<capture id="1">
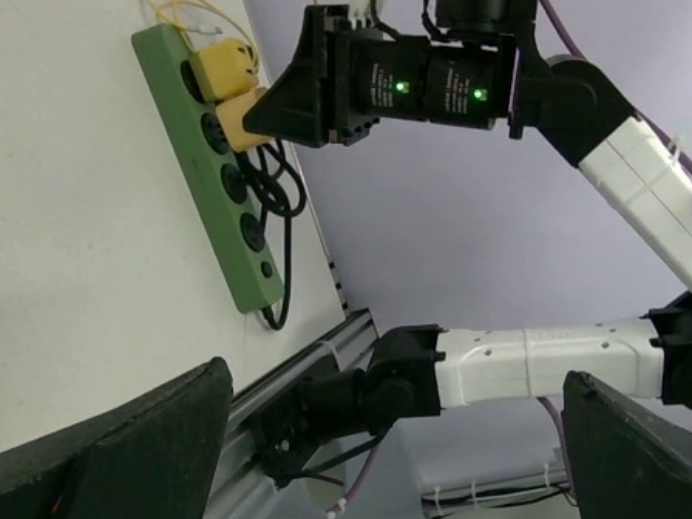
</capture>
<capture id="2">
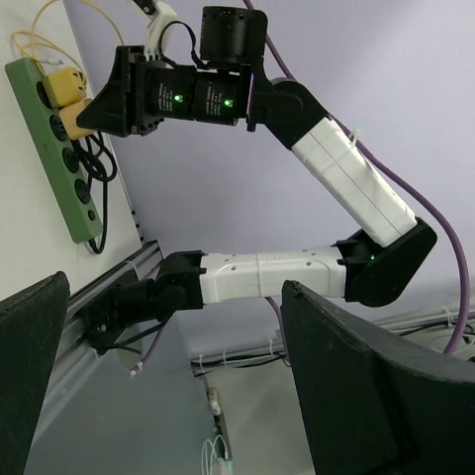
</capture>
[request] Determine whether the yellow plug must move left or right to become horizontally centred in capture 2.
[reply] Right.
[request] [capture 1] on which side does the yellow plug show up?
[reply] Left.
